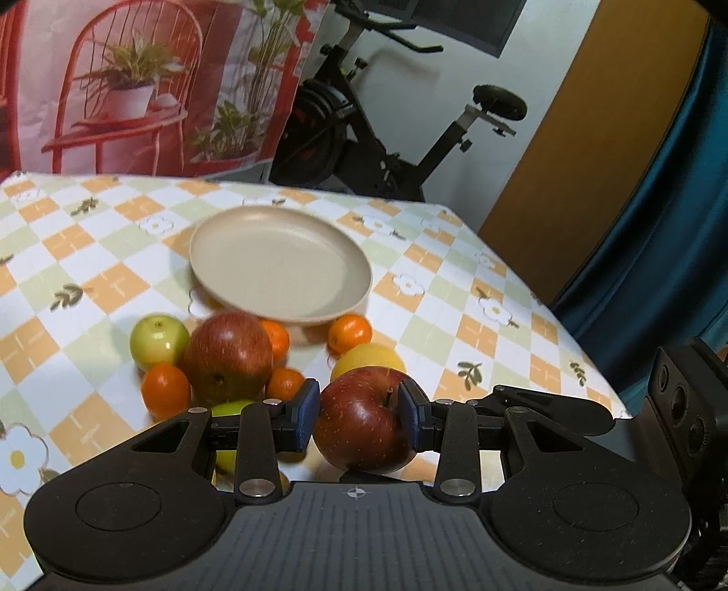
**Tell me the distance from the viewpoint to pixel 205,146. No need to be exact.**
Approximately 964 mm.

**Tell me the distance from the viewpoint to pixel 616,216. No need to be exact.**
Approximately 711 mm.

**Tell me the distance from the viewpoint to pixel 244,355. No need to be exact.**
Approximately 208 mm.

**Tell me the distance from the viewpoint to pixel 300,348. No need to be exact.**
Approximately 302 mm.

